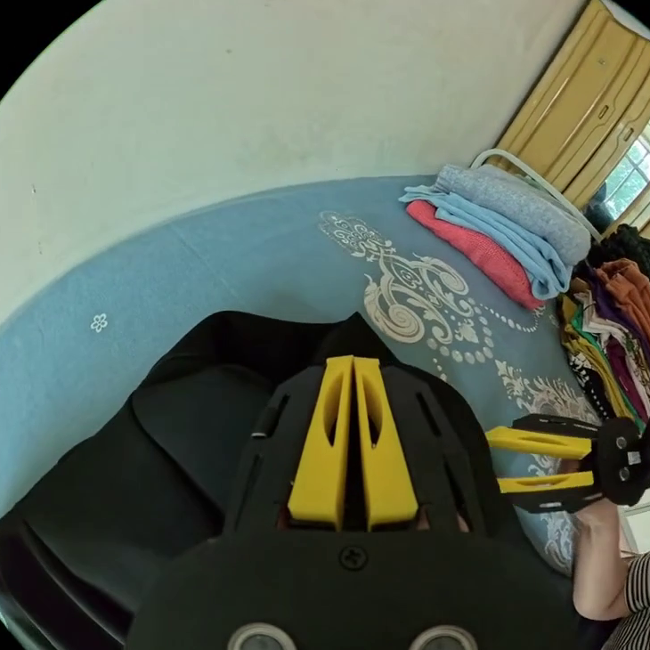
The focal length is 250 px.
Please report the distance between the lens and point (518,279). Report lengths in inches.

12.8 inches

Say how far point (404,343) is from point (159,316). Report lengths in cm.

24.1 centimetres

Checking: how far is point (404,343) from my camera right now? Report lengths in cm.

25.1 centimetres

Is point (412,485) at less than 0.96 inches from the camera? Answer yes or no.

No

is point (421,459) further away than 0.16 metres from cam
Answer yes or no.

No

